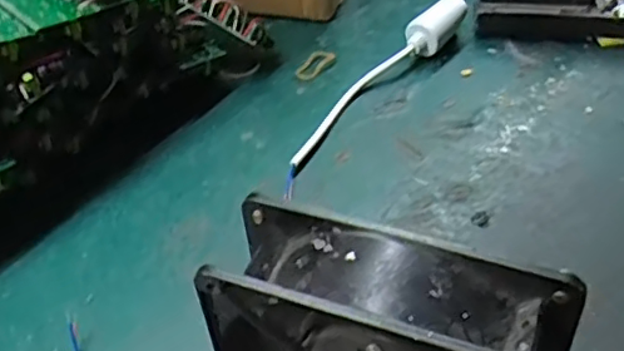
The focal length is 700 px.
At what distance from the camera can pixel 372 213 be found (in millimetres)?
405

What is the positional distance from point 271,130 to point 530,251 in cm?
17.9

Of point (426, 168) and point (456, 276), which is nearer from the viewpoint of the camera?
point (456, 276)

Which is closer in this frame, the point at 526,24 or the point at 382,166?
the point at 382,166

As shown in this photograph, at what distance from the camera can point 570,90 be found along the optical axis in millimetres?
461

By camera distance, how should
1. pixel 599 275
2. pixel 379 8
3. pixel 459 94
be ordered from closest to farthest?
pixel 599 275, pixel 459 94, pixel 379 8

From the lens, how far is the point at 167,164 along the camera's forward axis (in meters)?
0.446

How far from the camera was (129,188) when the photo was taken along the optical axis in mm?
431

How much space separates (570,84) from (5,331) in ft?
1.231

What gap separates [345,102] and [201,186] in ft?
0.375

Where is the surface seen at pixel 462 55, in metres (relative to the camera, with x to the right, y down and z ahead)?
(0.110, -0.087, 0.503)

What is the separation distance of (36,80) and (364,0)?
0.282 m

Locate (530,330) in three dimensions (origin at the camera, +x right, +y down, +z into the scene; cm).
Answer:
(6.8, 4.8, 21.5)

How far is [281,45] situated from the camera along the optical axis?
52.6 cm

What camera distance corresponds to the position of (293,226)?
253mm

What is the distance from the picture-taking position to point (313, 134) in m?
0.443

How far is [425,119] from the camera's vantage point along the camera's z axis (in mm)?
455

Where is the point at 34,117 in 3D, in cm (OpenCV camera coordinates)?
(-16.0, -3.4, 40.5)

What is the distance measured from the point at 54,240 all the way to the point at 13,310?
49 millimetres

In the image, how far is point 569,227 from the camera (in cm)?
38.4

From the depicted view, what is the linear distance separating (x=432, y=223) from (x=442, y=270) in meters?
0.174

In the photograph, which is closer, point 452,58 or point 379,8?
point 452,58

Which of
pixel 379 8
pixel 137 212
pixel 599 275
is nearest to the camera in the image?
pixel 599 275
